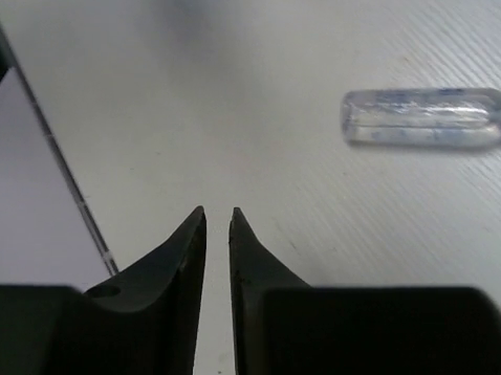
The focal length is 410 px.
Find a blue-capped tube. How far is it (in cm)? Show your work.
Position in the image: (423, 117)
Endpoints: (455, 88), (455, 148)
Apparent size = 148 − 88 = 60 px
Physical size ≈ 3.4 cm
Depth = focal length × physical size ÷ apparent size = 410 × 3.4 ÷ 60 = 23.2 cm
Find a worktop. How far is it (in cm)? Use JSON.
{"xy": [266, 40], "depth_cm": 32.6}
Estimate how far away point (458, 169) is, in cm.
24.8
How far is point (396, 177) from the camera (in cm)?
26.6
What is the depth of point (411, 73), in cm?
26.8
